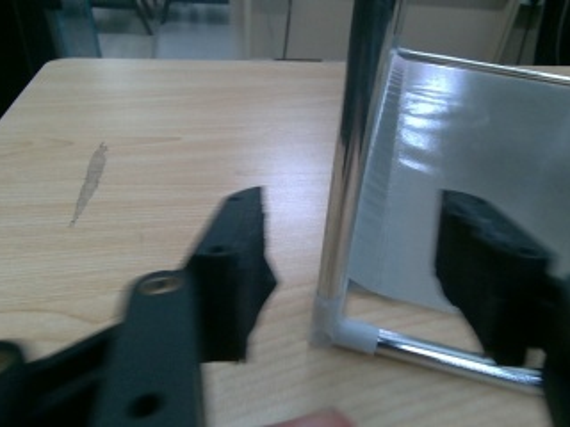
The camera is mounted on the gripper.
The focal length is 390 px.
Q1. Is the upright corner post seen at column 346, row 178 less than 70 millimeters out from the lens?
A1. nope

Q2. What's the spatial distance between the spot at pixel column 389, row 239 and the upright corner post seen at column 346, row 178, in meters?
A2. 0.112 meters

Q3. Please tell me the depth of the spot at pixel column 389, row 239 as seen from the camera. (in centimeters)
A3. 21.6 centimeters

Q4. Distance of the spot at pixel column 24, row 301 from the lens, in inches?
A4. 6.7 inches

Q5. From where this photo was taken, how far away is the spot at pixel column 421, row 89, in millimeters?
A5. 420 millimeters

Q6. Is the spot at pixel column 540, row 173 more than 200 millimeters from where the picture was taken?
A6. yep

